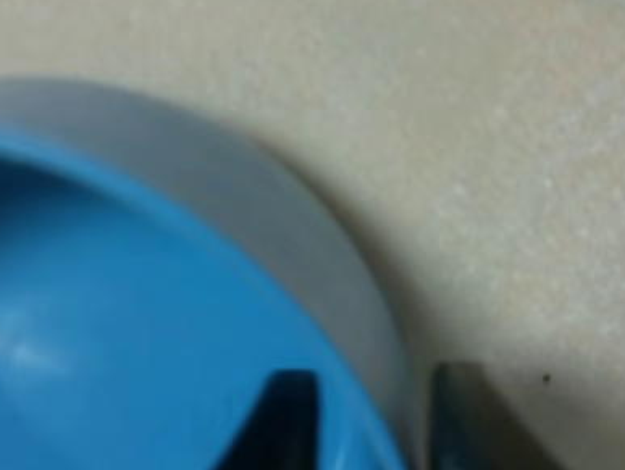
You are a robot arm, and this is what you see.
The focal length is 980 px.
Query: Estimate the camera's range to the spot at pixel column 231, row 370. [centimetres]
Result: 15.8
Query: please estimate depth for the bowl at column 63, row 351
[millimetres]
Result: 162
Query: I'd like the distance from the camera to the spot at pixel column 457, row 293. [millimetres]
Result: 154
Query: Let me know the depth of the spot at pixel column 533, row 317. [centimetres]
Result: 15.4
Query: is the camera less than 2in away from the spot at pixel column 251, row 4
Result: No
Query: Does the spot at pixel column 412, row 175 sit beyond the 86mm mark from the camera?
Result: Yes
